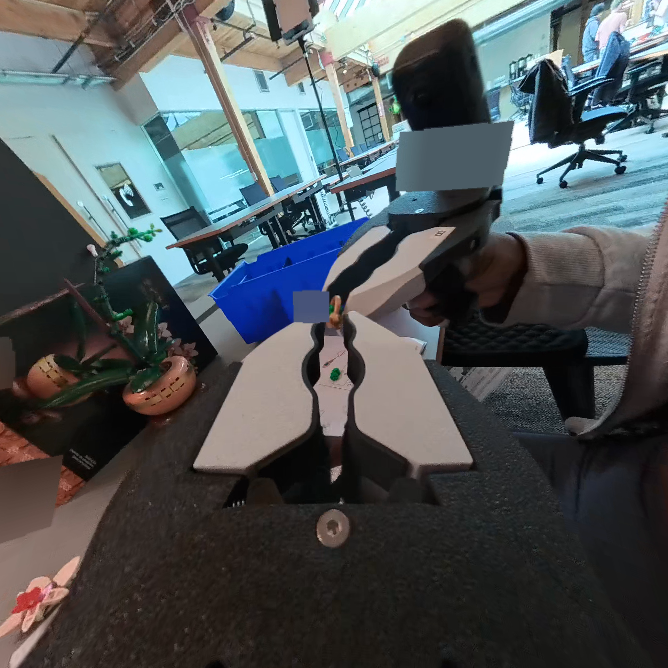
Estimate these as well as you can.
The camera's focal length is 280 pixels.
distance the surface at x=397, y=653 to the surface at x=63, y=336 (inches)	17
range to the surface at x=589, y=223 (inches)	71
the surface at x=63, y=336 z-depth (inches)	13
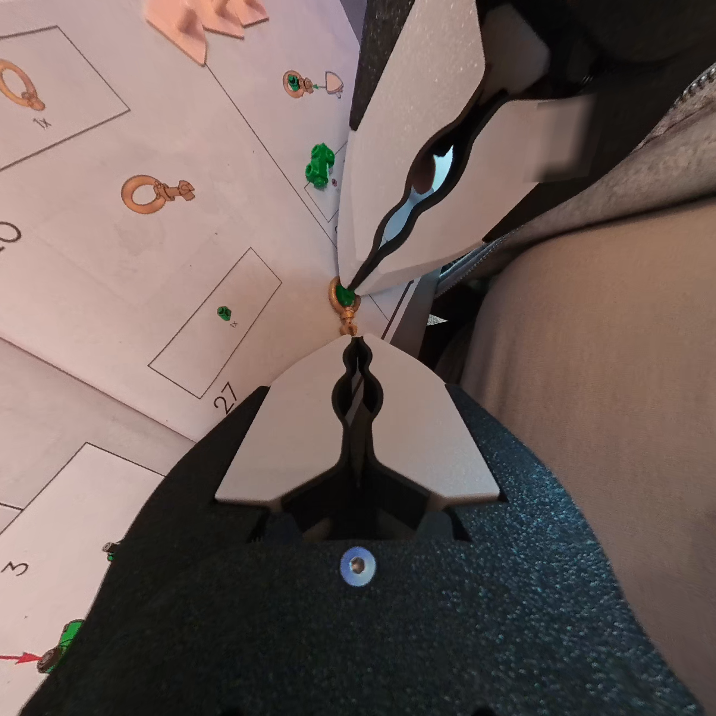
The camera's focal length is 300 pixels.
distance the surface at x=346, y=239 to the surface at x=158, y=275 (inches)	3
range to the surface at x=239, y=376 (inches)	4
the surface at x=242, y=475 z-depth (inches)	3
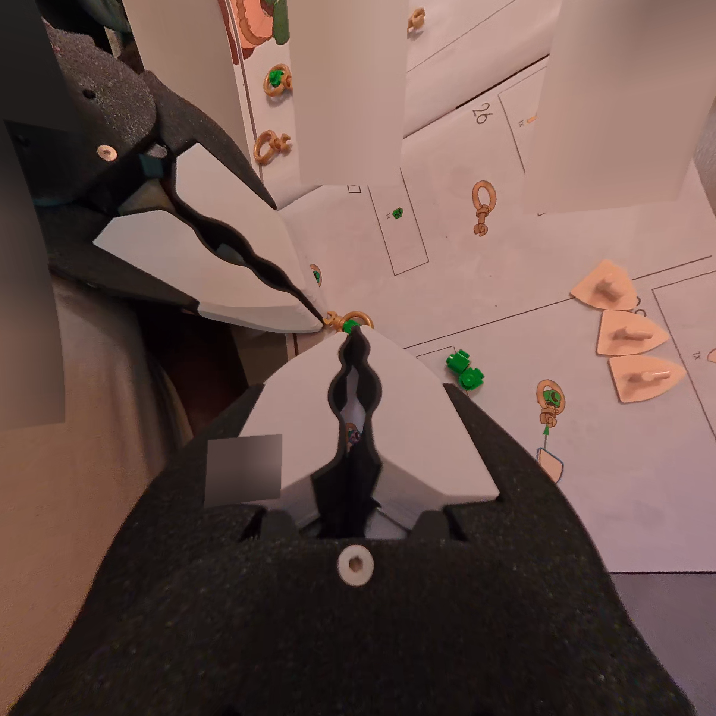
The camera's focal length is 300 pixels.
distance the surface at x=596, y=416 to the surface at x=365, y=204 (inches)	5
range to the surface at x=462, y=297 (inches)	5
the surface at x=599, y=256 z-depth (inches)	4
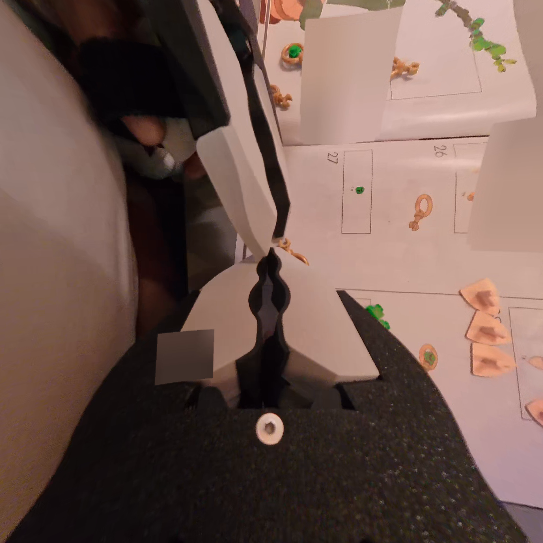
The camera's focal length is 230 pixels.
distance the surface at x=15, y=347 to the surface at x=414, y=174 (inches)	8
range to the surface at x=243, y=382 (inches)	3
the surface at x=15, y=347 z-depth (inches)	3
